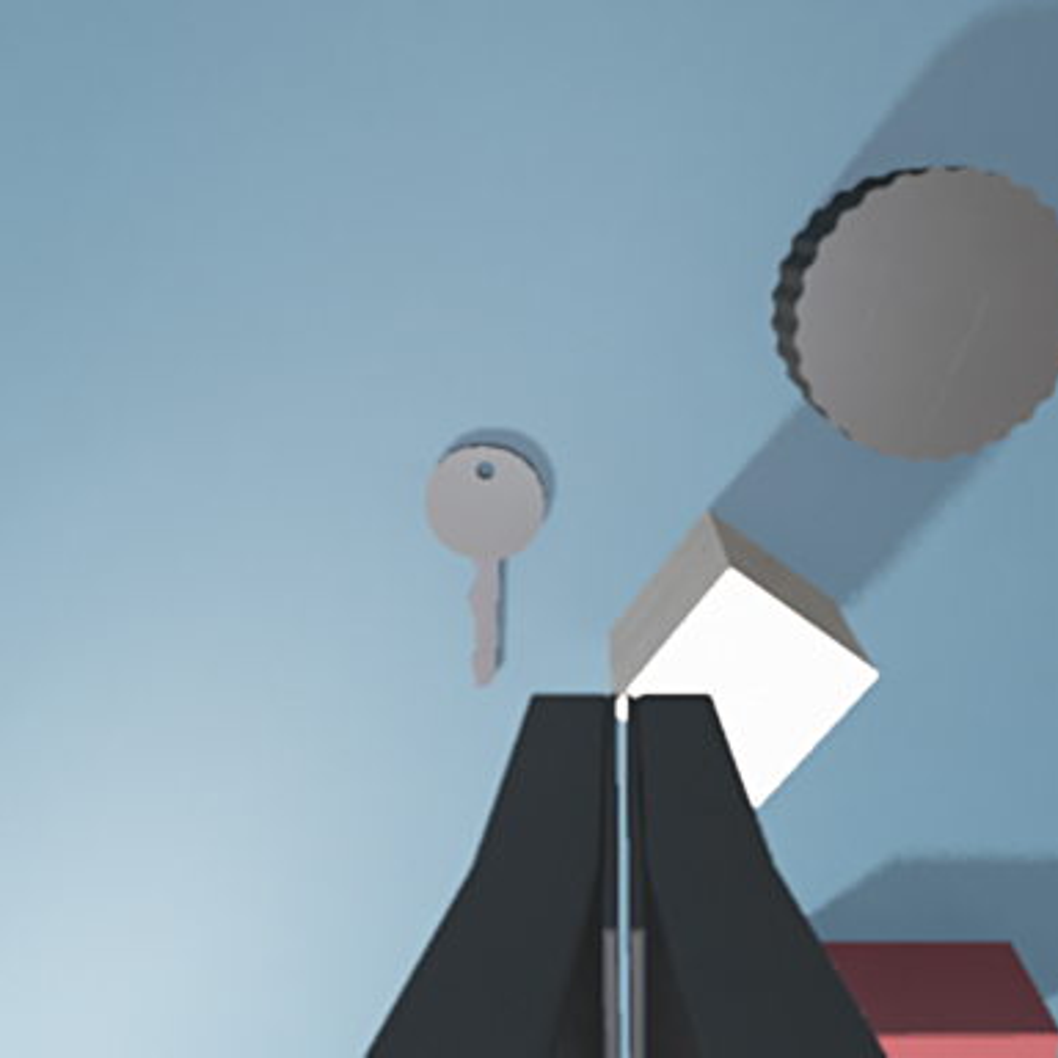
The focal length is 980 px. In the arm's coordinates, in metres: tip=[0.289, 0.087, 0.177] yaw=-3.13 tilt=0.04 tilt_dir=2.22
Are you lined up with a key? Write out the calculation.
Key: pixel (486, 527)
Spot straight below the gripper: (605, 472)
Gap right in the picture ≈ -0.026 m
Gap up in the picture ≈ -0.011 m
Picture right, in the arm's axes = (cos(yaw), sin(yaw)) = (cos(-3.13), sin(-3.13)) = (-1.000, -0.012)
Picture up, in the arm's axes = (-sin(yaw), cos(yaw)) = (0.012, -1.000)
Move = gap right × picture right + gap up × picture up = -0.026 × (-1.000, -0.012) + (-0.011) × (0.012, -1.000) = (0.026, 0.011) m
New position = tip + move = (0.289, 0.087) + (0.026, 0.011) = (0.315, 0.098) m
Distance to move = √(0.026² + 0.011²) = 0.028 m
Lined up (within 0.02 m)? 0.028 ≥ 0.02, so no
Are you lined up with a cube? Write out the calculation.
Cube: pixel (742, 648)
Spot straight below the gripper: (605, 472)
Gap right in the picture ≈ 0.025 m
Gap up in the picture ≈ -0.024 m
Picture right, in the arm's axes = (cos(yaw), sin(yaw)) = (cos(-3.13), sin(-3.13)) = (-1.000, -0.012)
Picture up, in the arm's axes = (-sin(yaw), cos(yaw)) = (0.012, -1.000)
Move = gap right × picture right + gap up × picture up = 0.025 × (-1.000, -0.012) + (-0.024) × (0.012, -1.000) = (-0.025, 0.024) m
New position = tip + move = (0.289, 0.087) + (-0.025, 0.024) = (0.264, 0.111) m
Distance to move = √((-0.025)² + 0.024²) = 0.035 m
Lined up (within 0.02 m)? 0.035 ≥ 0.02, so no
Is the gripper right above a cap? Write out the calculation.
Cap: pixel (929, 309)
Spot straight below the gripper: (605, 472)
Gap right in the picture ≈ 0.059 m
Gap up in the picture ≈ 0.037 m
Picture right, in the arm's axes = (cos(yaw), sin(yaw)) = (cos(-3.13), sin(-3.13)) = (-1.000, -0.012)
Picture up, in the arm's axes = (-sin(yaw), cos(yaw)) = (0.012, -1.000)
Move = gap right × picture right + gap up × picture up = 0.059 × (-1.000, -0.012) + 0.037 × (0.012, -1.000) = (-0.059, -0.038) m
New position = tip + move = (0.289, 0.087) + (-0.059, -0.038) = (0.230, 0.049) m
Distance to move = √((-0.059)² + (-0.038)²) = 0.070 m
Lined up (within 0.02 m)? 0.070 ≥ 0.02, so no
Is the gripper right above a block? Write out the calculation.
Block: pixel (949, 998)
Spot straight below the gripper: (605, 472)
Gap right in the picture ≈ 0.081 m
Gap up in the picture ≈ -0.127 m
Picture right, in the arm's axes = (cos(yaw), sin(yaw)) = (cos(-3.13), sin(-3.13)) = (-1.000, -0.012)
Picture up, in the arm's axes = (-sin(yaw), cos(yaw)) = (0.012, -1.000)
Move = gap right × picture right + gap up × picture up = 0.081 × (-1.000, -0.012) + (-0.127) × (0.012, -1.000) = (-0.083, 0.126) m
New position = tip + move = (0.289, 0.087) + (-0.083, 0.126) = (0.206, 0.213) m
Distance to move = √((-0.083)² + 0.126²) = 0.151 m
Lined up (within 0.02 m)? 0.151 ≥ 0.02, so no
